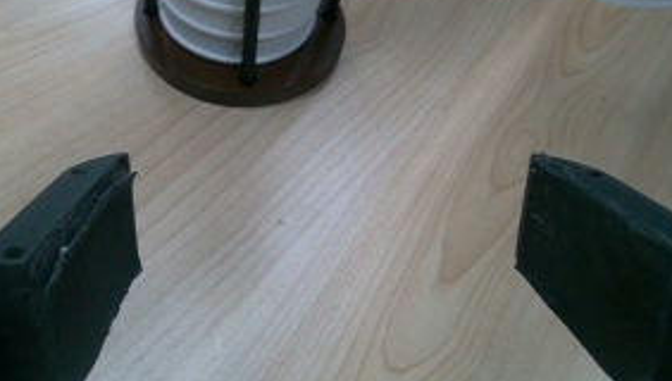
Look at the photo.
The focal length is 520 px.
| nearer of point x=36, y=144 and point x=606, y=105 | point x=36, y=144 |
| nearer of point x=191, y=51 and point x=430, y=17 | point x=191, y=51 |
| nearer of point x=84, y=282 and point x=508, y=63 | point x=84, y=282 |
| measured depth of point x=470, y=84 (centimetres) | 28 |
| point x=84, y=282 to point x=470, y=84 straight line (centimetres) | 24 |
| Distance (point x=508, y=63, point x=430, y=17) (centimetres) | 5 |
